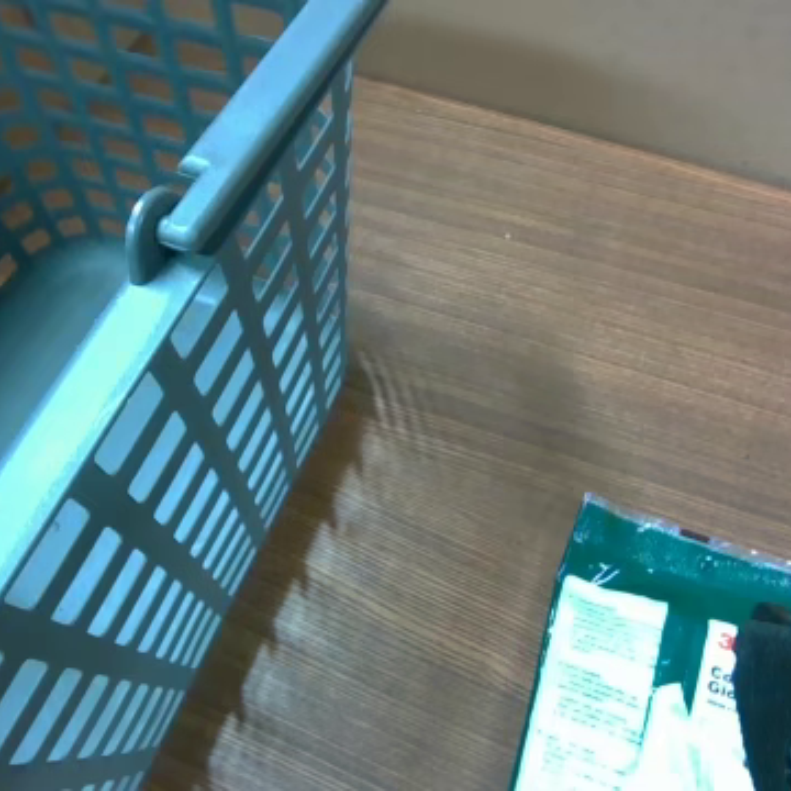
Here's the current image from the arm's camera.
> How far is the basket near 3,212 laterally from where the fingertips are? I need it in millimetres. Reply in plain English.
The TCP must translate sideways to align with the basket near 3,212, by 224 mm left.
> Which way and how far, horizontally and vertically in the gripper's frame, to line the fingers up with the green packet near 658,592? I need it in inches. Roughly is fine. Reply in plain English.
In the gripper's frame, pointing the fingers straight at the green packet near 658,592 calls for a shift of 6 in right and 7 in down.
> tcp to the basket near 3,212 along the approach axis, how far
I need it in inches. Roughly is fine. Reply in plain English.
For the fingertips to be even with the basket near 3,212, the arm must advance 15 in.
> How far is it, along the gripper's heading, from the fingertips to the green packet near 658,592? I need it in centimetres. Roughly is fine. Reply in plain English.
Along where the gripper points, the separation between its tips and the green packet near 658,592 is 21 cm.
